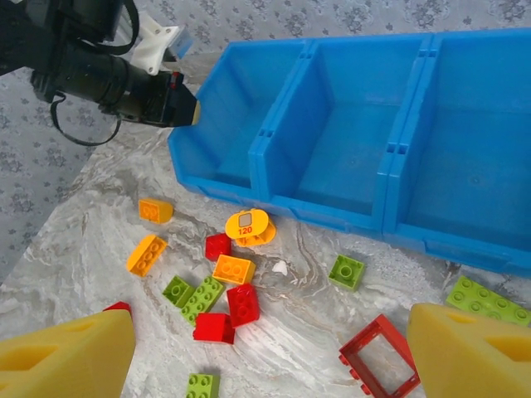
1. Would the green brick near (346, 271) appear on the right or left if this photo were shown unmirrored?
A. right B. left
A
2. A tool is carried from the red brick near (242, 303) straight over to the green brick near (346, 271). Does it head right or left in the picture?
A. left B. right
B
